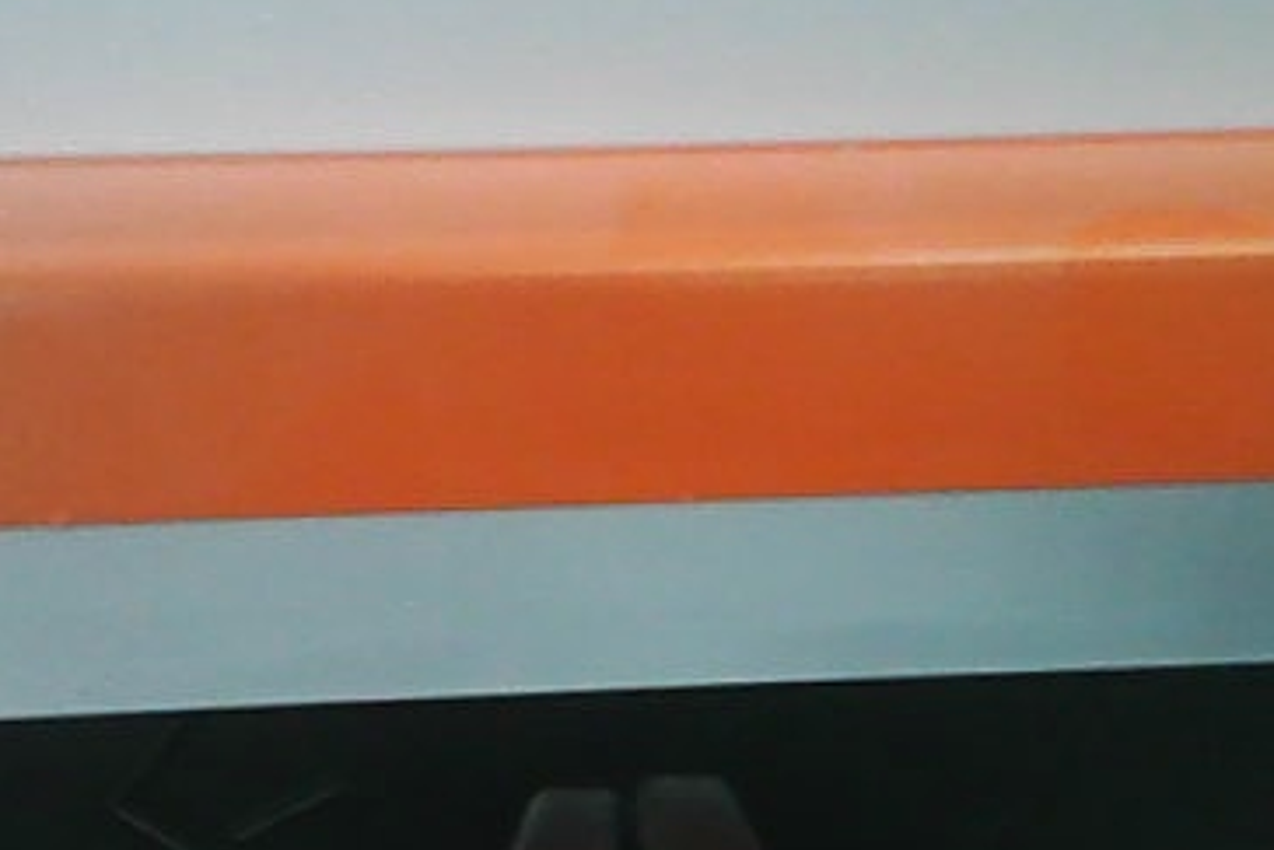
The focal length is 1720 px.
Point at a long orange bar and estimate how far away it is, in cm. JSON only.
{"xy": [666, 334], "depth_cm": 13.8}
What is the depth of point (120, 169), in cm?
15.0
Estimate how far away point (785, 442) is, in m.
0.14
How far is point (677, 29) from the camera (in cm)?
15.0
